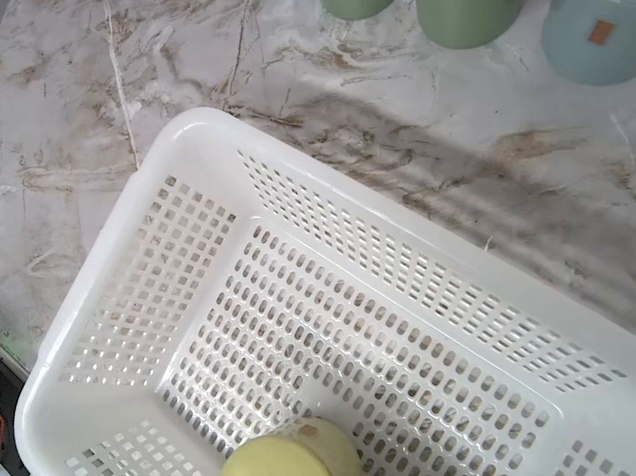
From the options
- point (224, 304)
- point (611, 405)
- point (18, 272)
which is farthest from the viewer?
point (18, 272)

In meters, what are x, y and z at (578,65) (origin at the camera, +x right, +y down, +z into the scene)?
(0.174, -0.107, 0.313)

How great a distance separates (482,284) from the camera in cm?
22.3

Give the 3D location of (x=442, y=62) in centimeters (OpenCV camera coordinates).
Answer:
(9.7, -12.8, 36.0)

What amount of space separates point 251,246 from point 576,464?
0.267 m

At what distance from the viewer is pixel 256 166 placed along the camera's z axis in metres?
0.287

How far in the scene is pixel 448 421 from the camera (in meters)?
0.300

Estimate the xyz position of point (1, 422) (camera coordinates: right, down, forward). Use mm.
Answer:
(-320, 174, 392)

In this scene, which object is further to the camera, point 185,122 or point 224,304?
point 224,304

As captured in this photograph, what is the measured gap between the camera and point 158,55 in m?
0.440

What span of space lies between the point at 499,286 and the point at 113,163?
14.97 inches

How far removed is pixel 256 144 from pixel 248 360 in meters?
0.170

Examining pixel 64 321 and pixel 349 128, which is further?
pixel 349 128

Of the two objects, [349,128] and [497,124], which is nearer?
[497,124]

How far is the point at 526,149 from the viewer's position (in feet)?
1.081

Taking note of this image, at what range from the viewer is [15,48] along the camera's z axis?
0.508 metres

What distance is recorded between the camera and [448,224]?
333mm

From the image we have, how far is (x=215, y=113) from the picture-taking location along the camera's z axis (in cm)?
28.1

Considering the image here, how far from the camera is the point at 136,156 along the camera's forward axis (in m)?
0.424

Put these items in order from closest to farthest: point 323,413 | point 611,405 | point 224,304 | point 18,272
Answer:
point 611,405, point 323,413, point 224,304, point 18,272

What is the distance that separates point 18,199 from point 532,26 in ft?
1.709

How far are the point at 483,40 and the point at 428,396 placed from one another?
25.4cm

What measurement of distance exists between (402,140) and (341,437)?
0.219 m
